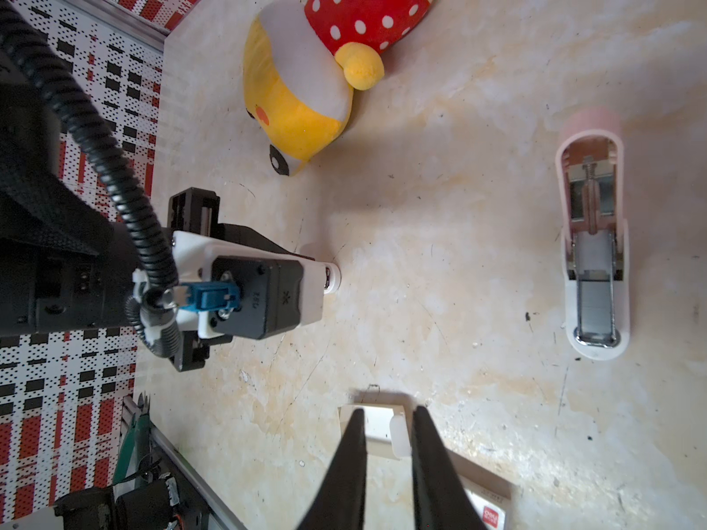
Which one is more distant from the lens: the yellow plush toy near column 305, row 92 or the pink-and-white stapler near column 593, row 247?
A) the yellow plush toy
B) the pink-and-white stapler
A) the yellow plush toy
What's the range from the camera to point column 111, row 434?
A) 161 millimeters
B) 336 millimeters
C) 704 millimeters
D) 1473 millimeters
C) 704 millimeters
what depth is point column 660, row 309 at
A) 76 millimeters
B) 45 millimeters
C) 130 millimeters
C) 130 millimeters
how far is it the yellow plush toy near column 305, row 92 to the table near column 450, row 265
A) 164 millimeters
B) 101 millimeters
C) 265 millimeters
A) 164 millimeters
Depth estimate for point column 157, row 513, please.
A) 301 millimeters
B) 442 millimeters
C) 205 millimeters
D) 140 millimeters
B) 442 millimeters
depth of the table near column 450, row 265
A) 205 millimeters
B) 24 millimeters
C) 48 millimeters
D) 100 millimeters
A) 205 millimeters
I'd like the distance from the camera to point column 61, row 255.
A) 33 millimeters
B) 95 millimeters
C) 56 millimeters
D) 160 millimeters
D) 160 millimeters
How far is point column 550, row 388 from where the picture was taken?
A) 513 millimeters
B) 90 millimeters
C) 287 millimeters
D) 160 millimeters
D) 160 millimeters
